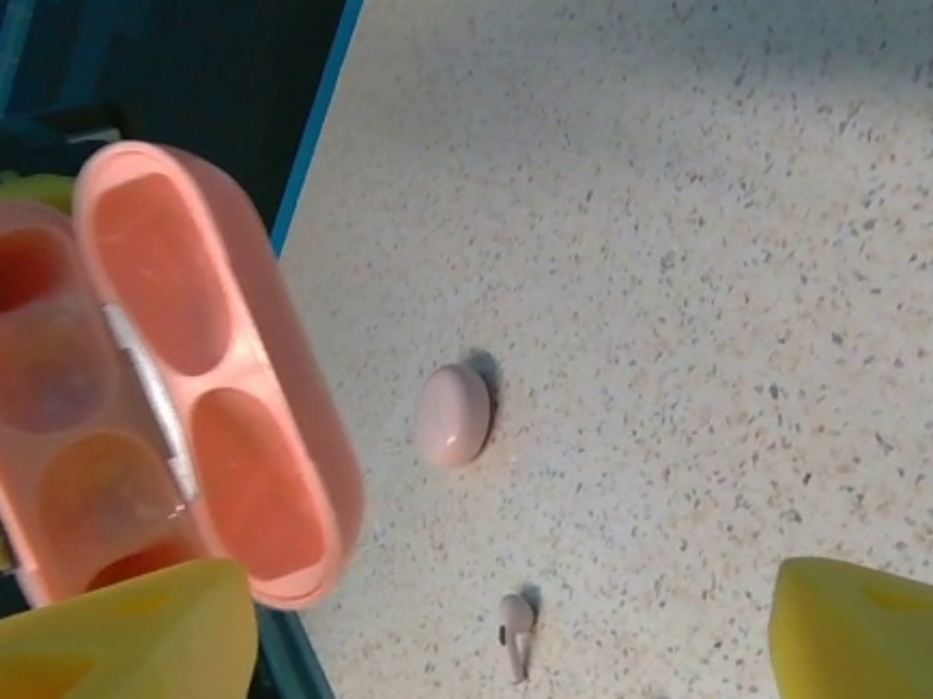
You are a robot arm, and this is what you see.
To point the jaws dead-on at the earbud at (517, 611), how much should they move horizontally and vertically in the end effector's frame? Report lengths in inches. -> It's 0.2 inches right and 7.6 inches down in the gripper's frame.
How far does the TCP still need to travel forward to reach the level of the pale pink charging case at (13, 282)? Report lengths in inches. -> Roughly 1.0 inches ahead of the tips.
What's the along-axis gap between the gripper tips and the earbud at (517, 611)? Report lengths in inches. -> 6.9 inches.
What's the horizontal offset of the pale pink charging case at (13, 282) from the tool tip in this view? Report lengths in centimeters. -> Best guess: 6.1 centimeters left.
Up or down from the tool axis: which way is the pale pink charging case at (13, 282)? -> It's up in the gripper's frame.
